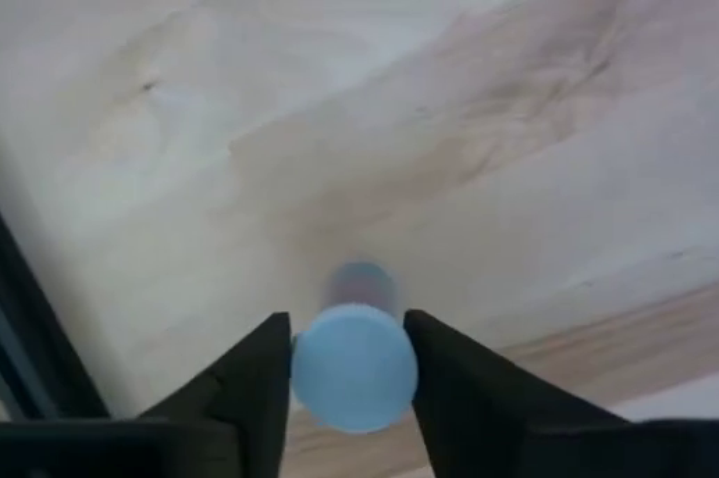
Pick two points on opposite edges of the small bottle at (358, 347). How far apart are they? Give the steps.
Actual size ≈ 2.4 cm
Opposite edges: (293, 367), (405, 334)
Size in the image = √((405 - 293)² + (367 - 334)²) = 117 px
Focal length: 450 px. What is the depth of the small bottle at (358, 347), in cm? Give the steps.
Depth = focal length · actual size / size in the image = 450 · 2.4 / 117 = 9.2 cm
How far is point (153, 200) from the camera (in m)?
0.155
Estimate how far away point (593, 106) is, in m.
0.132
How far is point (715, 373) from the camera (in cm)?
14.1
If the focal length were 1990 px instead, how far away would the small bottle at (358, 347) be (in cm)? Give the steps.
Depth = focal length · actual size / size in the image = 1990 · 2.4 / 117 = 40.8 cm
